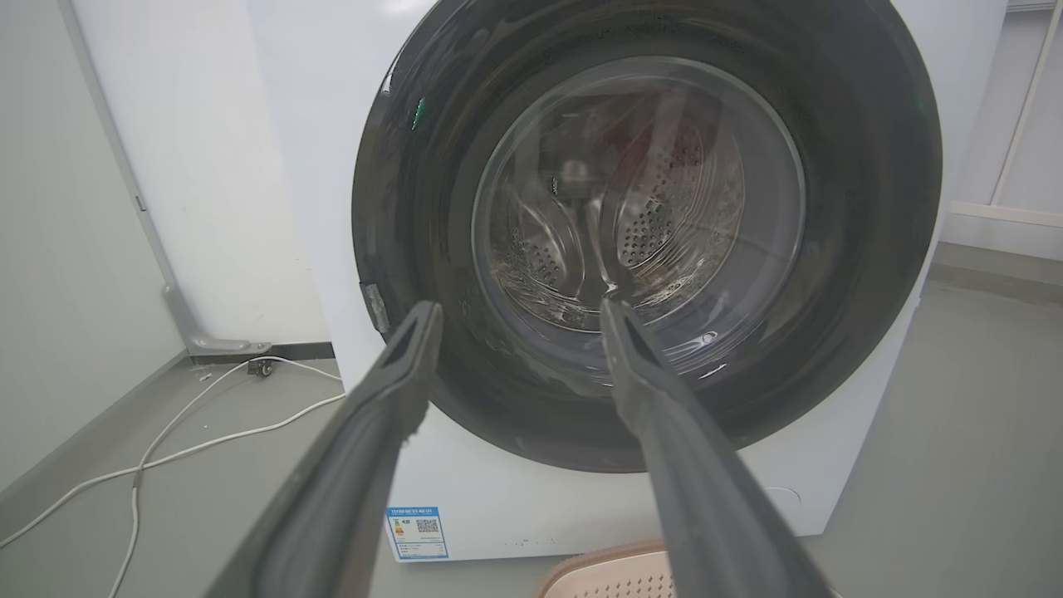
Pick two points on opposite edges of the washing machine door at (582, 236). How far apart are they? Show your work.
Physical size ≈ 48.8 cm
Endpoints: (353, 236), (932, 236)
Apparent size = 932 − 353 = 579 px
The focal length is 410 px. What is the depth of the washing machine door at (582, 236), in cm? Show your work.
Depth = focal length × physical size / apparent size = 410 × 48.8 / 579 = 34.6 cm
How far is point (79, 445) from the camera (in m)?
0.80
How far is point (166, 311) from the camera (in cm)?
100.1
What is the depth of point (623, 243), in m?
0.44
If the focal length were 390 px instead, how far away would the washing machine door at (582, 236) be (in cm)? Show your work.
Depth = focal length × physical size / apparent size = 390 × 48.8 / 579 = 32.9 cm
